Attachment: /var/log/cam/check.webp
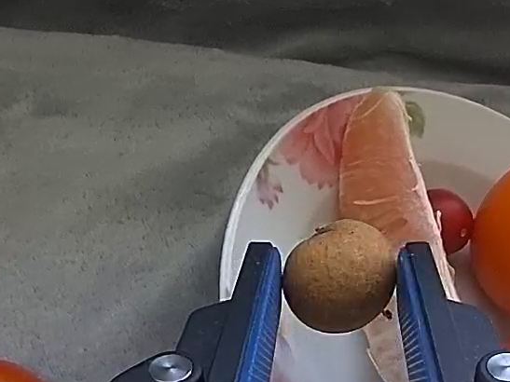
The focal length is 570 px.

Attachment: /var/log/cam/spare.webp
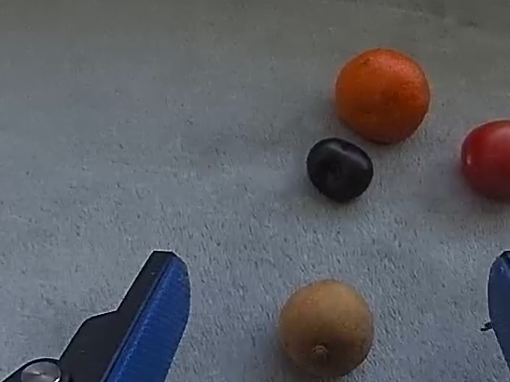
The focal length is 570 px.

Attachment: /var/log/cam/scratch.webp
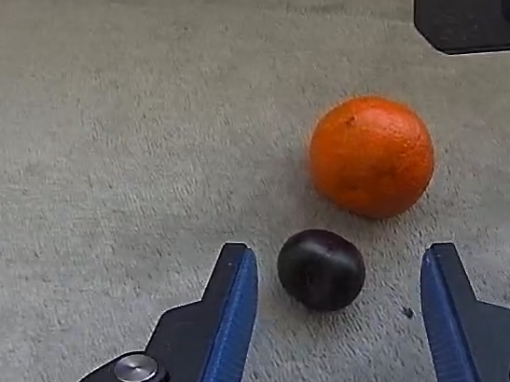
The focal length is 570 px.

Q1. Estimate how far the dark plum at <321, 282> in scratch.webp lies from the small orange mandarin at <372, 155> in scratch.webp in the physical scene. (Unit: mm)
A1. roughly 38 millimeters

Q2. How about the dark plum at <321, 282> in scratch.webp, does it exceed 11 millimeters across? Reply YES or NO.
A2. YES.

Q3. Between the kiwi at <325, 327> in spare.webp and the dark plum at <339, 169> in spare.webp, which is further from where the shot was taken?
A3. I'd go with the dark plum.

